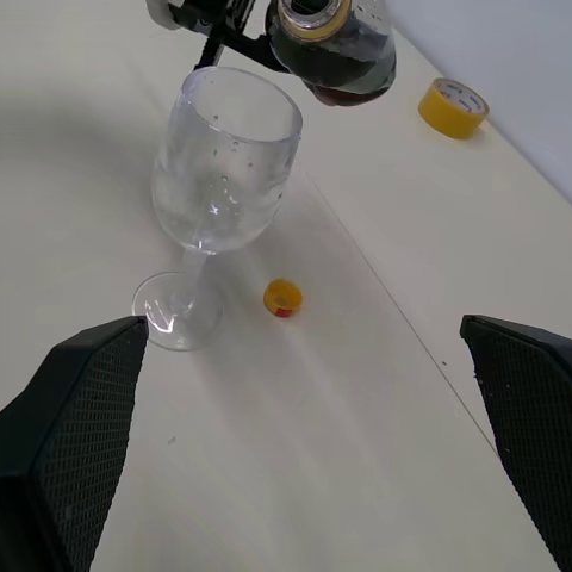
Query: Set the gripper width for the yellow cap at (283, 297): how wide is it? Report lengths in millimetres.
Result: Around 30 millimetres across.
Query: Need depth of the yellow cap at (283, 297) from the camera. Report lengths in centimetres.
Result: The depth is 37.0 centimetres.
